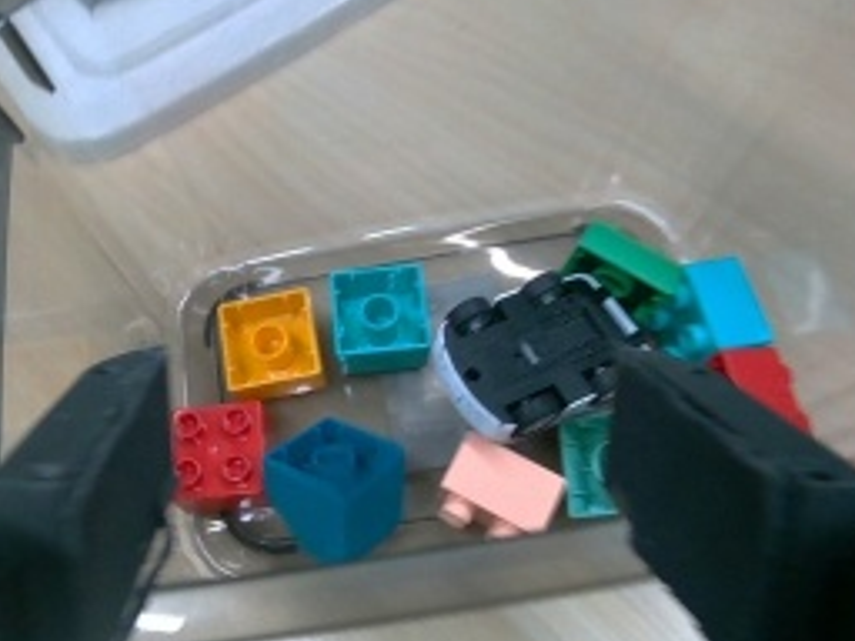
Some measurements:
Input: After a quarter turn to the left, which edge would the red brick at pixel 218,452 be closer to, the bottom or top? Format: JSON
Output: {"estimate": "bottom"}
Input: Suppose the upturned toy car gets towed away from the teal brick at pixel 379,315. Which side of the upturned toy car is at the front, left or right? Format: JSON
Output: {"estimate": "right"}
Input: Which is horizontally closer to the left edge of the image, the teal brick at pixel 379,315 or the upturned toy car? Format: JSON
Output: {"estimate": "the teal brick"}
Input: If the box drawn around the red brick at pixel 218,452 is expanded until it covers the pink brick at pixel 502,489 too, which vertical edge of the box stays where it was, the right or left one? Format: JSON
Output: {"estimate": "left"}
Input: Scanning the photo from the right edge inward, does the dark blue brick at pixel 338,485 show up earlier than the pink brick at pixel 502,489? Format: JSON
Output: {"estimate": "no"}
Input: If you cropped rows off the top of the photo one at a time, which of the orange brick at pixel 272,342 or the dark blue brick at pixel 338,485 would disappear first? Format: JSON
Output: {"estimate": "the orange brick"}
